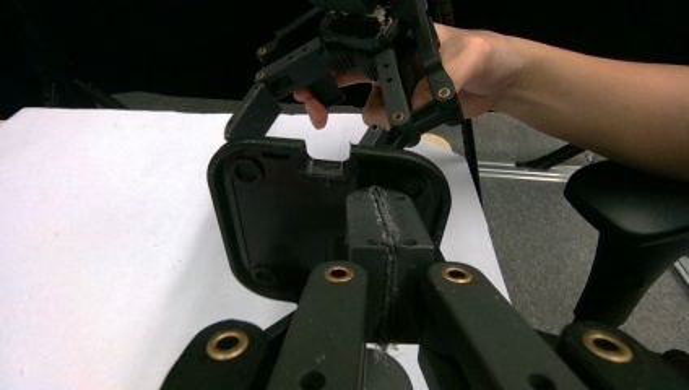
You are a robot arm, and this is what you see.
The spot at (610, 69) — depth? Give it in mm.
Around 271 mm.

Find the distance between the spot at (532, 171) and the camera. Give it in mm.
Looks like 1308 mm.

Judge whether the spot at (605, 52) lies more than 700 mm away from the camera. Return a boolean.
True

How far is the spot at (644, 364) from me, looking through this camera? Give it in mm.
Looks like 50 mm.

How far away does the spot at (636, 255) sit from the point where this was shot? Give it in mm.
358 mm or so.

